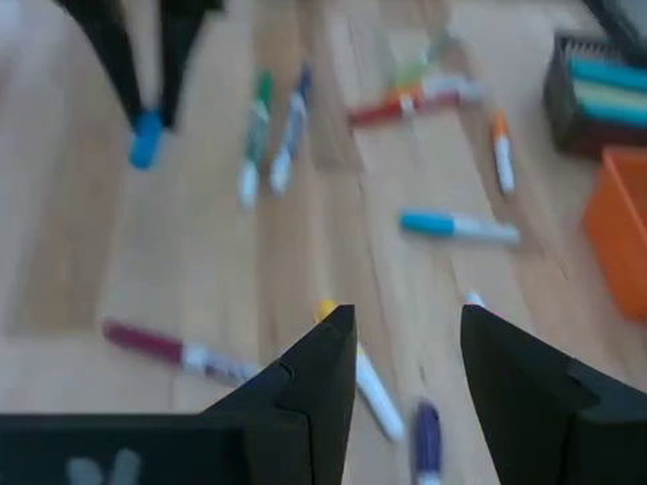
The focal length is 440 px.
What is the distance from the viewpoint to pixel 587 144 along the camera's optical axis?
34.4 centimetres

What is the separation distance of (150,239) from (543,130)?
334 millimetres

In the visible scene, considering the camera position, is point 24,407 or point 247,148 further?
point 247,148

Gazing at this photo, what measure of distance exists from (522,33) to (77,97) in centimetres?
43.2

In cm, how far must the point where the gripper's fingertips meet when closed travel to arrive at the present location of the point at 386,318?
16.5

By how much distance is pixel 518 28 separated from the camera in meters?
0.459

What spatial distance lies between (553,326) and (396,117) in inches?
8.12

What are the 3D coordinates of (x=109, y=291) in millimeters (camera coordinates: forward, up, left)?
(267, -29, 124)

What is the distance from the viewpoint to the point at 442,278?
287 mm

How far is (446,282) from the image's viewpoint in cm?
28.6

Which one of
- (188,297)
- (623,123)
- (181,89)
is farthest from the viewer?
(623,123)

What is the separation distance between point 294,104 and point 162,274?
17.0 cm

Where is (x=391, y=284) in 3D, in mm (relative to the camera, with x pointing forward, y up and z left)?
(282, -28, -45)

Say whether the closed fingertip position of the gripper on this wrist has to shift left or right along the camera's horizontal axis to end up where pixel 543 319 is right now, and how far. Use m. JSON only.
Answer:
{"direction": "right", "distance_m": 0.124}

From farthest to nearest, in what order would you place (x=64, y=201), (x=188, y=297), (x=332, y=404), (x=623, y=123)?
(x=623, y=123)
(x=64, y=201)
(x=188, y=297)
(x=332, y=404)

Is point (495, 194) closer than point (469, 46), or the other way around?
point (495, 194)

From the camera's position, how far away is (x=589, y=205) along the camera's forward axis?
30.7cm

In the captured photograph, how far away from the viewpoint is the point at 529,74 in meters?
0.416

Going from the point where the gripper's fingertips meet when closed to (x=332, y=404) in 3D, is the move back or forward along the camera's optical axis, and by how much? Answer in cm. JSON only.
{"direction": "back", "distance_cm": 3.6}

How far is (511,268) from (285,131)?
200 millimetres

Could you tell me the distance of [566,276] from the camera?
294 millimetres

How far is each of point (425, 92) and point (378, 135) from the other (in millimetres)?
65

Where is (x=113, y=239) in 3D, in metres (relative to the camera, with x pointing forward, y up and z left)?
(0.286, 0.002, 0.130)

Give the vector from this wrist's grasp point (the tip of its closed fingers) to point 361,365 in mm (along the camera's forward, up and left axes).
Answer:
(135, -50, 0)

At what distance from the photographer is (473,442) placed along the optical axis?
0.233m

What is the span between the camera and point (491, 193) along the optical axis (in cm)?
33.0
